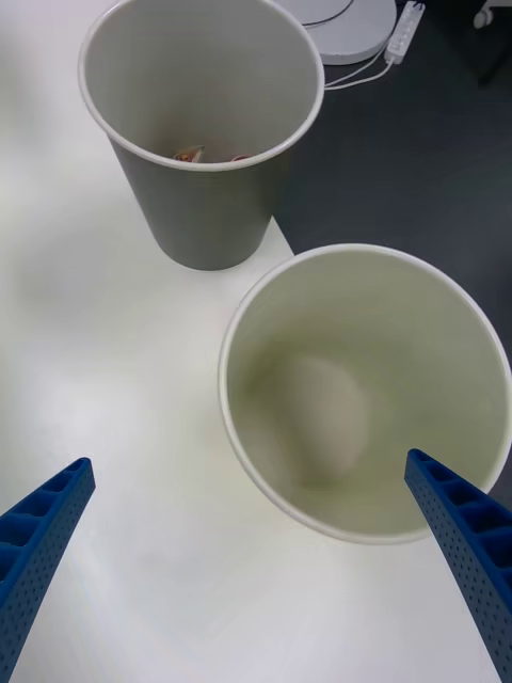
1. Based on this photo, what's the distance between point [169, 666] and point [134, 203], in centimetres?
54.6
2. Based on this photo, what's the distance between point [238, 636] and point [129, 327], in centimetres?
36.5
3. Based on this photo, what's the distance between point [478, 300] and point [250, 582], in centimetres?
126.2
